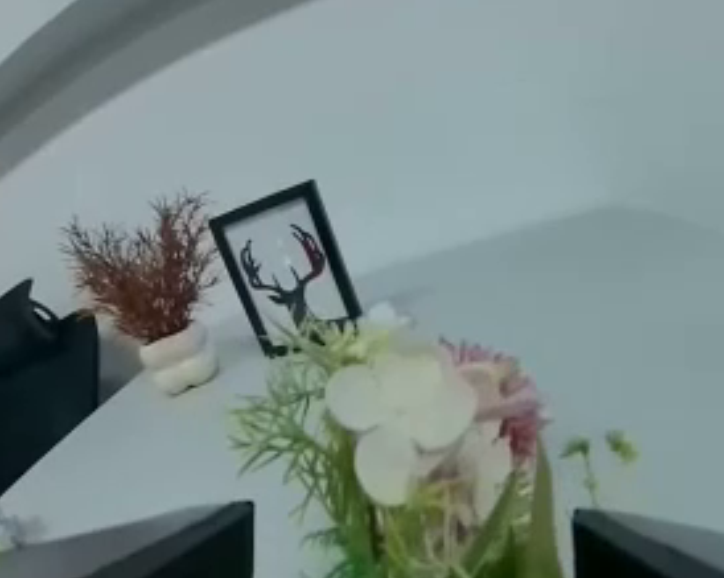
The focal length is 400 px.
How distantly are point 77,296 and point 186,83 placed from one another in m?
0.602

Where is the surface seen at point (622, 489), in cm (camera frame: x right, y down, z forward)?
(13.7, 10.6, 16.9)

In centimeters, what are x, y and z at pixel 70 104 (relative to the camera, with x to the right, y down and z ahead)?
(-71.0, -45.2, 83.3)

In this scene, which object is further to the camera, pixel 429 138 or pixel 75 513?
pixel 429 138

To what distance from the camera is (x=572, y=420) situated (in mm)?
235

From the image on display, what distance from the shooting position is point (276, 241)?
49.4 centimetres

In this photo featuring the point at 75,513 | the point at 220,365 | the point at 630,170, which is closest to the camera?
the point at 75,513

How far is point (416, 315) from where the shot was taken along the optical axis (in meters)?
0.515

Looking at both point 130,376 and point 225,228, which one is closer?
point 225,228

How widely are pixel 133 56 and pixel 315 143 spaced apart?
0.481 metres

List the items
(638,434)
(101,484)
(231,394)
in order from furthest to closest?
1. (231,394)
2. (101,484)
3. (638,434)

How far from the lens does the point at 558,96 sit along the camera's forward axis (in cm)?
69.4

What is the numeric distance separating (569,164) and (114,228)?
101.9 cm

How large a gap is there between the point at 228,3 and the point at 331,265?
2.181 feet

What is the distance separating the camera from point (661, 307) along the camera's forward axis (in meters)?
0.321

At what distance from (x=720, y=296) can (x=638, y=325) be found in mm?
99

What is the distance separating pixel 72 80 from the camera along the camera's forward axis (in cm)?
81.8

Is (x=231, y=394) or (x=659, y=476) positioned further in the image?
(x=231, y=394)

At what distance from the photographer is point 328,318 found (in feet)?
1.667

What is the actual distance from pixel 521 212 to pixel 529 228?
0.044 meters

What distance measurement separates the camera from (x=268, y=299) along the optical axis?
20.49 inches

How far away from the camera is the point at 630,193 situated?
716 millimetres

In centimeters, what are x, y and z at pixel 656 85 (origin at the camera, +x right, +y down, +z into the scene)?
(59.3, -43.9, 65.4)
